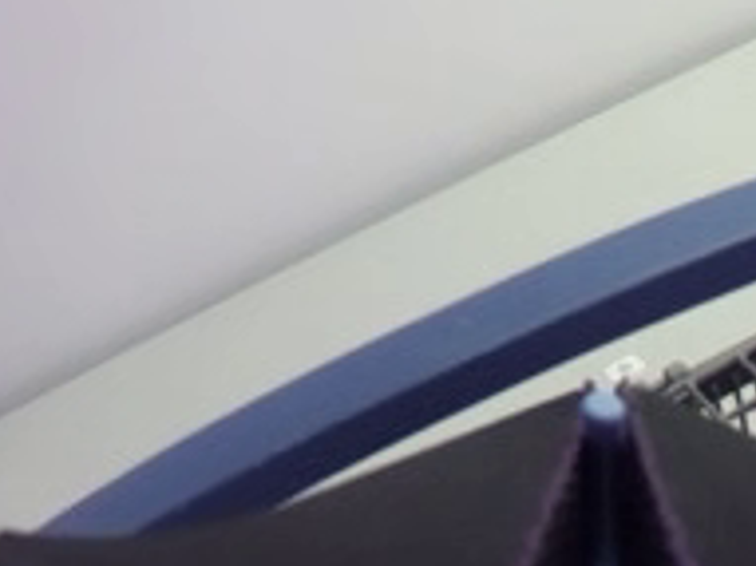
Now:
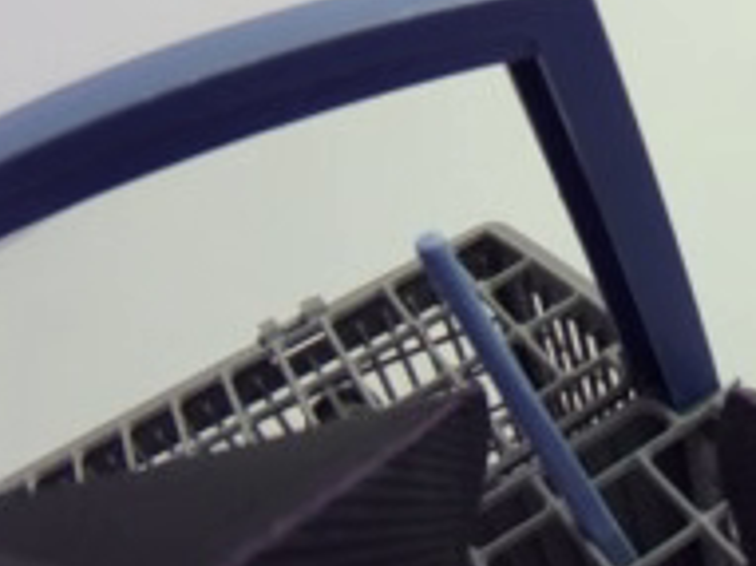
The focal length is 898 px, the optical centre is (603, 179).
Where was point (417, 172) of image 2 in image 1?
hidden
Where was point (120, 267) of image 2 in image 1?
[364, 319]
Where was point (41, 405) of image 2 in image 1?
hidden
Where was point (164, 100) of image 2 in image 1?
out of view
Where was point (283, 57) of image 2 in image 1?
out of view
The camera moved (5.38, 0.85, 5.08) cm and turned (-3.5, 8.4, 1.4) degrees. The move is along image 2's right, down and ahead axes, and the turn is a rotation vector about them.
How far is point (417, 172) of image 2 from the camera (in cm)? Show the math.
Match in image 1: hidden, so can't triangulate
Depth by eye ≈ 47.6 cm
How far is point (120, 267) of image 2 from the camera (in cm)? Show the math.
Match in image 1: (364, 319)
Lens distortion: too large to triangulate
Depth by eye ≈ 45.6 cm
